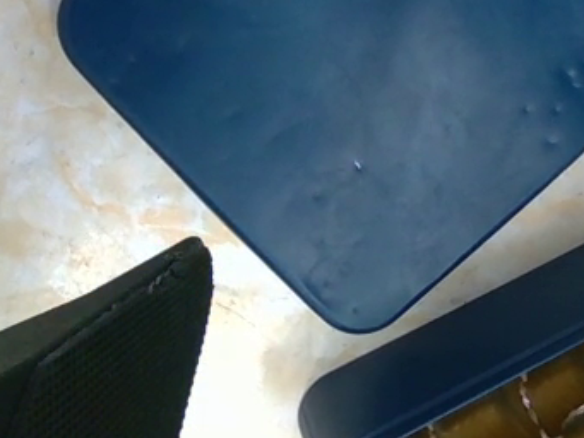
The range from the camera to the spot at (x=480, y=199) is 12.4 in.
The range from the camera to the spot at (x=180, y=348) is 5.4 in.
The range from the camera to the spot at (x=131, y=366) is 4.6 in.
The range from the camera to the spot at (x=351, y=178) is 11.9 in.
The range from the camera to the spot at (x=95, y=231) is 11.9 in.
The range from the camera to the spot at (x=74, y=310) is 4.4 in.
